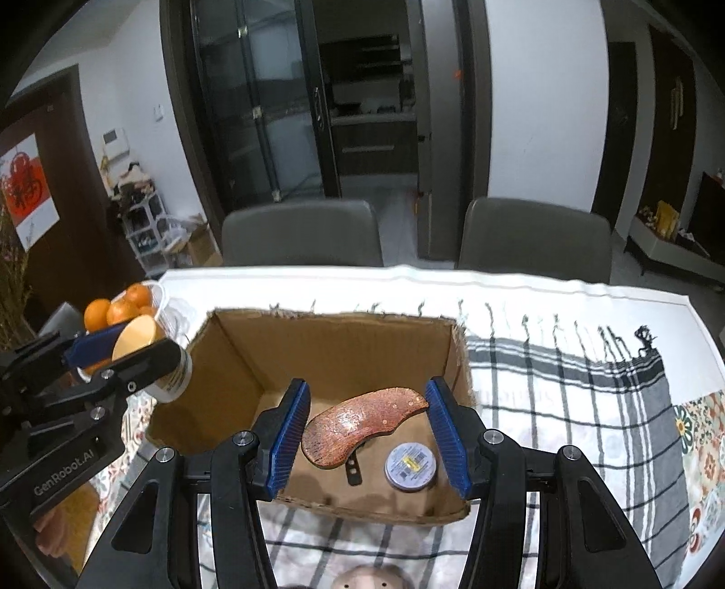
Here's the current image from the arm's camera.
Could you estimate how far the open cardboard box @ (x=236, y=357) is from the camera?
285 millimetres
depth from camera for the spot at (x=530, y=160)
947 millimetres
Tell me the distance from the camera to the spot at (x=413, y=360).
249 millimetres
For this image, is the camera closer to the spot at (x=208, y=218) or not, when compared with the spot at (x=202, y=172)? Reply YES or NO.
NO
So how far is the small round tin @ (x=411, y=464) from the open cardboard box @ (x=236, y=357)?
217 millimetres
